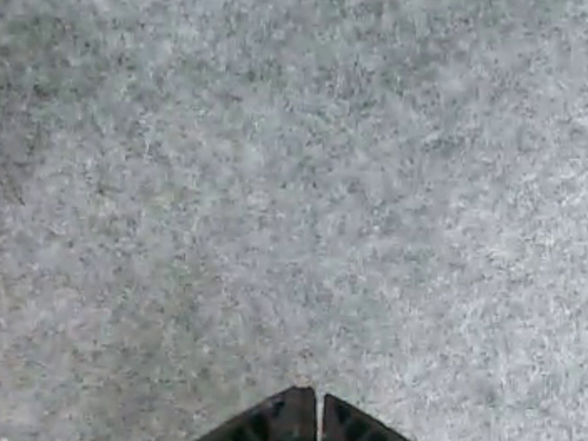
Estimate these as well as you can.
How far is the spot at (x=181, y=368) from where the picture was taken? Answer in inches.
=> 10 inches
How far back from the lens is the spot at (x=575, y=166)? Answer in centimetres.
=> 24 centimetres
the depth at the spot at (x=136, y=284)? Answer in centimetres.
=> 24 centimetres
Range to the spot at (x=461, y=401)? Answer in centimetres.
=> 25 centimetres
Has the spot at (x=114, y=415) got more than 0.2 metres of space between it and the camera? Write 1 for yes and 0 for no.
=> 1
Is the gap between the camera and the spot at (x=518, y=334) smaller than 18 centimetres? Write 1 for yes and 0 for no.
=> 0
